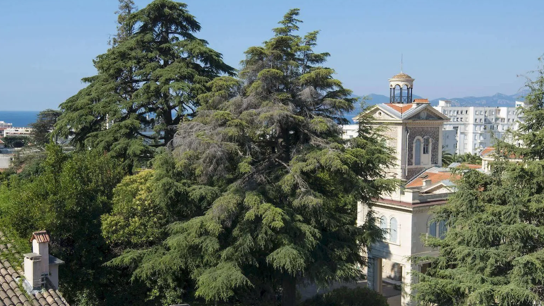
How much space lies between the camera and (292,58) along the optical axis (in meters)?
20.9

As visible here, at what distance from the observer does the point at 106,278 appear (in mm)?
20620

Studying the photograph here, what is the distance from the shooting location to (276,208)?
59.5ft

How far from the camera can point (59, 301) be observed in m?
13.0

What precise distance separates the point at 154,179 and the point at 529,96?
13.3m

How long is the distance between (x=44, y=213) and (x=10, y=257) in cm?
435

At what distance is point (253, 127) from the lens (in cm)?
1976

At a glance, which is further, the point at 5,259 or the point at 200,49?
the point at 200,49

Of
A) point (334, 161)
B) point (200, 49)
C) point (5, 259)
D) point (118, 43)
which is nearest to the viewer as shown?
point (5, 259)

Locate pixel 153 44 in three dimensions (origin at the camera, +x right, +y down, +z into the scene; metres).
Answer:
(-5.81, -5.34, 27.55)

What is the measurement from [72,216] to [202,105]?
6.27 meters

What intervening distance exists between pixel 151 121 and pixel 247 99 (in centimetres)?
898

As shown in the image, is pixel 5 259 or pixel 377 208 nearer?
pixel 5 259

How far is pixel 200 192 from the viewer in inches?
776

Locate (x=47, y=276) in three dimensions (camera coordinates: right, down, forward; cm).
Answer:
(-545, 300, 1361)

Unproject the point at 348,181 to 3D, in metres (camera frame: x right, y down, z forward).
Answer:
(2.71, 1.00, 19.71)

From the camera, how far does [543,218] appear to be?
1832 centimetres

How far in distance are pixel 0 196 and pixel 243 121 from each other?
8.96 meters

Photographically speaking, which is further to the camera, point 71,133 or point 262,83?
point 71,133

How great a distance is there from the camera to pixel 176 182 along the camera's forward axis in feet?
67.2

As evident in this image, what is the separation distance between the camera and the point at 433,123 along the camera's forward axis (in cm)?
3965

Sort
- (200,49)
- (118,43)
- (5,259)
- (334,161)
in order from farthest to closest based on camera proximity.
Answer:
(118,43)
(200,49)
(334,161)
(5,259)

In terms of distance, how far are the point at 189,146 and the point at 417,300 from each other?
31.6 ft
